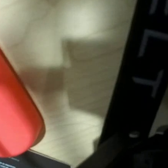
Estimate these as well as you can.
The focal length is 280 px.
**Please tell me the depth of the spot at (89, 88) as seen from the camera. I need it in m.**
It's 0.173 m away.

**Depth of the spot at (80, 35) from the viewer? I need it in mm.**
Close to 162 mm.

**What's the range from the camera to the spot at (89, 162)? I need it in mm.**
It's about 108 mm away.

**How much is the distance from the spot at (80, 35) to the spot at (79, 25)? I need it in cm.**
approx 0.6 cm

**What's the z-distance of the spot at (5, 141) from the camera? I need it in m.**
Approximately 0.175 m.

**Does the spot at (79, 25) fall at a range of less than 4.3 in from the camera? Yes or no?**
no

